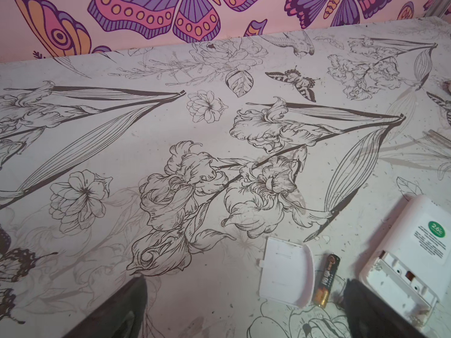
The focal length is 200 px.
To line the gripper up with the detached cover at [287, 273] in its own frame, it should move 4.0 centimeters to the right and 6.5 centimeters down.
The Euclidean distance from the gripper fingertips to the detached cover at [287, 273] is 9.8 centimeters.
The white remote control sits 18.4 centimeters from the gripper's fingertips.
